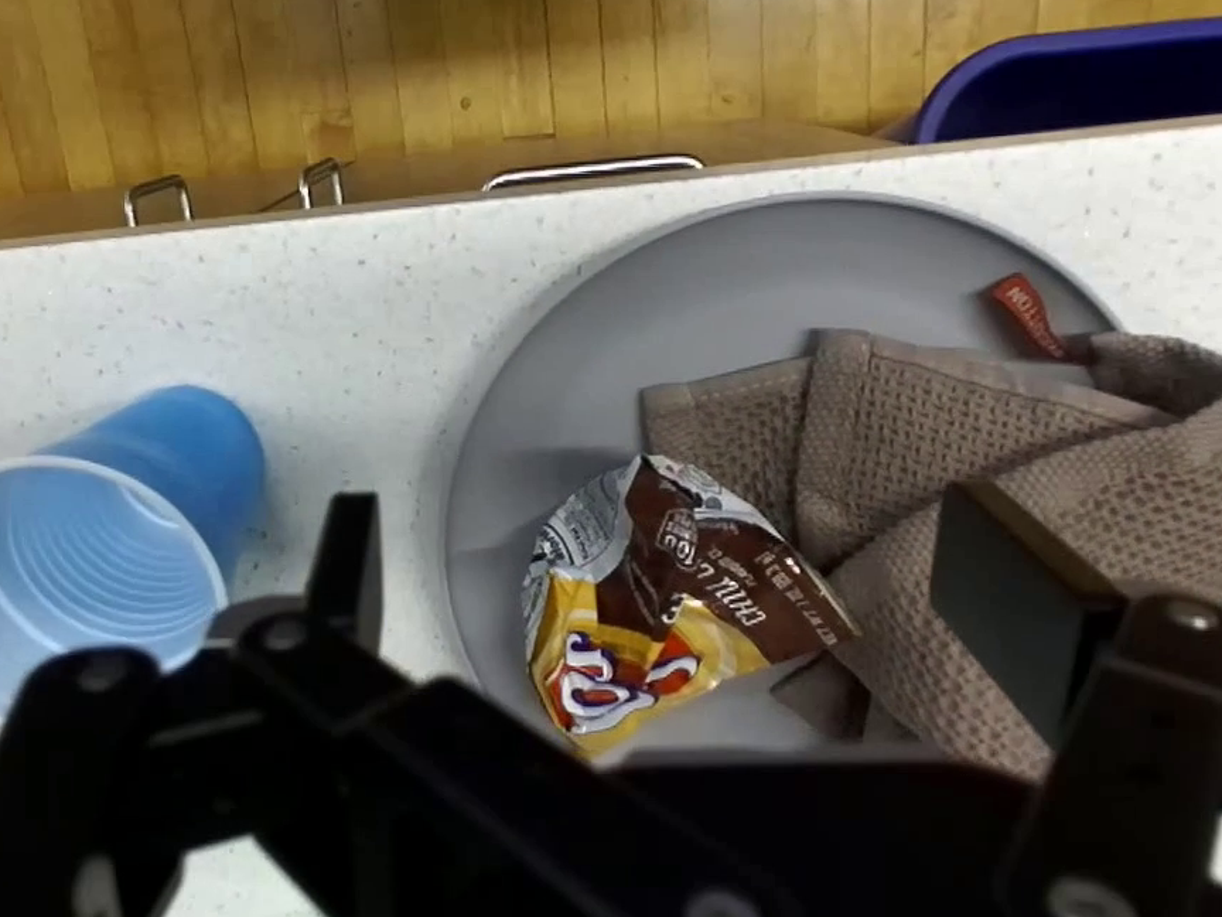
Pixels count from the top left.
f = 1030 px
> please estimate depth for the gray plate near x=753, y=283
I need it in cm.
36.1 centimetres
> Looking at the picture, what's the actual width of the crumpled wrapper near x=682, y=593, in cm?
9.6 centimetres
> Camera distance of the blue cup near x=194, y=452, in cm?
33.0 centimetres
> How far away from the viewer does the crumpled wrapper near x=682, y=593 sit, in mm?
354 millimetres
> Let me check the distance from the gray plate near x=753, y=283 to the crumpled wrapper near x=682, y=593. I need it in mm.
111 millimetres
